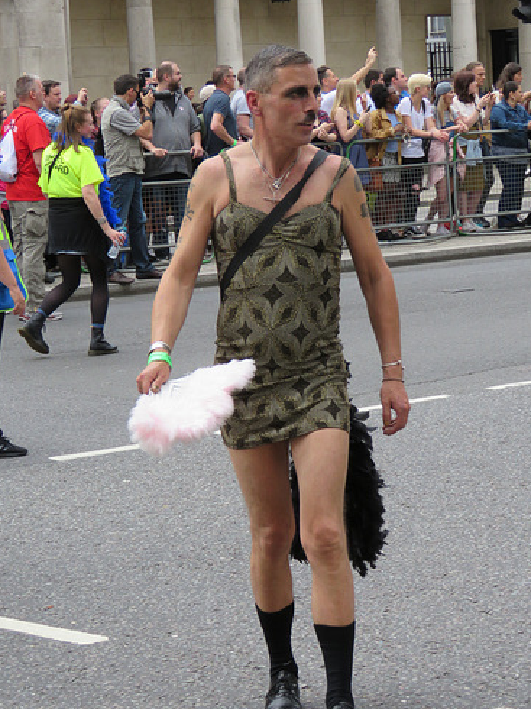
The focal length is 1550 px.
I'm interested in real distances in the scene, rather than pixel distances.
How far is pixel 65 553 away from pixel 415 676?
6.79 feet

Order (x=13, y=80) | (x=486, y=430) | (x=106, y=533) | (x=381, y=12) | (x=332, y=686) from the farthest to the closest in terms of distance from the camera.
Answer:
(x=381, y=12)
(x=13, y=80)
(x=486, y=430)
(x=106, y=533)
(x=332, y=686)

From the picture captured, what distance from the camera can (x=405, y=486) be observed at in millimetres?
7170

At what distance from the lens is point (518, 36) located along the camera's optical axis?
149ft

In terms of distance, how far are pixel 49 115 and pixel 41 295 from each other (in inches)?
124

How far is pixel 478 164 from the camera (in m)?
19.3

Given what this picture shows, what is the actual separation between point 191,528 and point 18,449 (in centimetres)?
210

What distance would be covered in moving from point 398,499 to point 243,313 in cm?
290

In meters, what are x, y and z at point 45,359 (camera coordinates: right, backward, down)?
(-1.69, -11.91, 0.04)

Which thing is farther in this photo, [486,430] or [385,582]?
[486,430]

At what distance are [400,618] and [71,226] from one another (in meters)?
7.20

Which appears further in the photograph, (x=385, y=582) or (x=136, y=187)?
(x=136, y=187)

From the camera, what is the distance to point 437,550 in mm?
6061

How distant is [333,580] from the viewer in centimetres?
408

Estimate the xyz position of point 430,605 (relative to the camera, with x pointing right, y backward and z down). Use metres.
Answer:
(0.57, -5.37, 0.87)

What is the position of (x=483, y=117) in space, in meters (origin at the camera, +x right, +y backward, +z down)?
(2.94, -20.82, -3.19)

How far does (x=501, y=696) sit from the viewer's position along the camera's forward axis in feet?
14.6

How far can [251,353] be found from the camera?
4.20 metres

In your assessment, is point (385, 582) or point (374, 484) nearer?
point (374, 484)

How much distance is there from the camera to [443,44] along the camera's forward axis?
152 feet

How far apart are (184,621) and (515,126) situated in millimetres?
15190

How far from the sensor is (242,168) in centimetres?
427

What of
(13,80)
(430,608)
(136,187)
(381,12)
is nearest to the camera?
(430,608)
